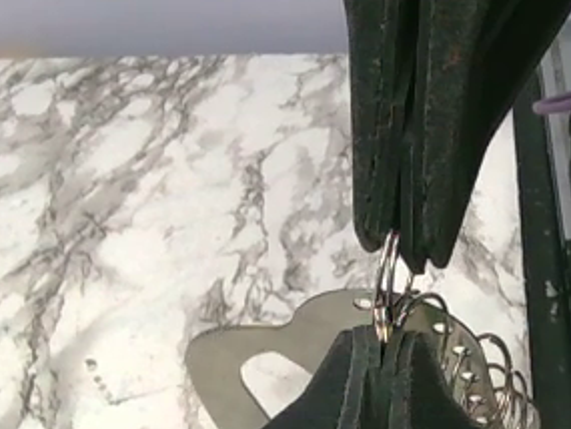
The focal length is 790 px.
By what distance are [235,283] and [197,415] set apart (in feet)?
0.347

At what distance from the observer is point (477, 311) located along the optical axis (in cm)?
49.4

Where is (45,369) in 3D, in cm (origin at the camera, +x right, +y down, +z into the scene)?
(-14.8, 9.8, 51.9)

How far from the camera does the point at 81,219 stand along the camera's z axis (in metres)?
0.627

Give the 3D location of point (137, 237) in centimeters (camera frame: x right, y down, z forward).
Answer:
(-10.6, 1.8, 60.1)

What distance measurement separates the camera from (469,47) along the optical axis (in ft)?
0.420

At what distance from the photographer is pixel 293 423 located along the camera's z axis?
97mm

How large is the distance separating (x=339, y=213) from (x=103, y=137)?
235 mm

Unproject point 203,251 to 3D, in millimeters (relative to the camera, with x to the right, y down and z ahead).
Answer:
(-56, 27, 579)

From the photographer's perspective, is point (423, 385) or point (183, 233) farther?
point (183, 233)

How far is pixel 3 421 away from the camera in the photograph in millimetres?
495

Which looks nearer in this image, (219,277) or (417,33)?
(417,33)

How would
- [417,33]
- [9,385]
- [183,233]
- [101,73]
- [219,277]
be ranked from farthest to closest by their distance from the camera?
[101,73] → [183,233] → [219,277] → [9,385] → [417,33]

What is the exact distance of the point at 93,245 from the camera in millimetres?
601

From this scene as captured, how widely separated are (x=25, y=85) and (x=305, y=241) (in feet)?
1.189

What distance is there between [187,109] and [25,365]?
282 millimetres

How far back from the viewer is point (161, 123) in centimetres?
71.0

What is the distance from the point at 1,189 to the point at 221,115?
185 mm

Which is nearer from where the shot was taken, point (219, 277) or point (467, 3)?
point (467, 3)

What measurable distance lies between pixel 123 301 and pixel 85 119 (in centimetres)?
23.7

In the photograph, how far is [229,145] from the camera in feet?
2.198

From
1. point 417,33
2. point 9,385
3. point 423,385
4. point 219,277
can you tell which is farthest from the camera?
point 219,277

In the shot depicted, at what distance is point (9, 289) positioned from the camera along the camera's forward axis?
1.902 ft
